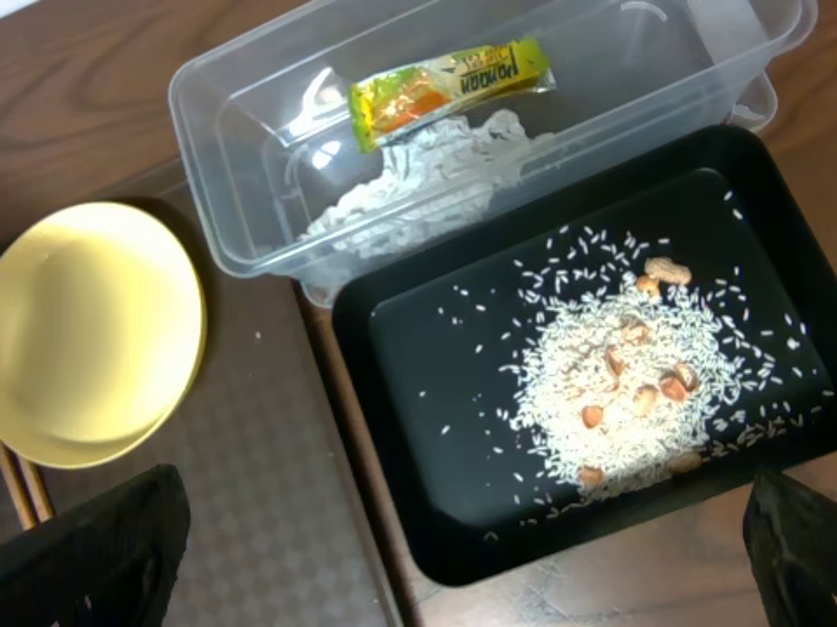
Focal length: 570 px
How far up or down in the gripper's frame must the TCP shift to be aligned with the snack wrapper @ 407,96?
It's 1.8 in up in the gripper's frame.
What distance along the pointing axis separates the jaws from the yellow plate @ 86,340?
11.5 in ahead.
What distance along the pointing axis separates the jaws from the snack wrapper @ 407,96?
12.6 in ahead.
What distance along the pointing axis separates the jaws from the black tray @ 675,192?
11.3 in ahead.
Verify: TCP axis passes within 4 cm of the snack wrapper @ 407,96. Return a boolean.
False
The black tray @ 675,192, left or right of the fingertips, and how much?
5.4 in to the right or so.
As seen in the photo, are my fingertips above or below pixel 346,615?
The fingertips appear above pixel 346,615 in the photo.
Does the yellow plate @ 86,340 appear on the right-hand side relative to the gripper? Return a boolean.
False
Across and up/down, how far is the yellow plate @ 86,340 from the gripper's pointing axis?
The gripper should go 10.8 in to the left and 4.7 in down.
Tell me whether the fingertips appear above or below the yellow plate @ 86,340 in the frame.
The fingertips appear below the yellow plate @ 86,340 in the frame.
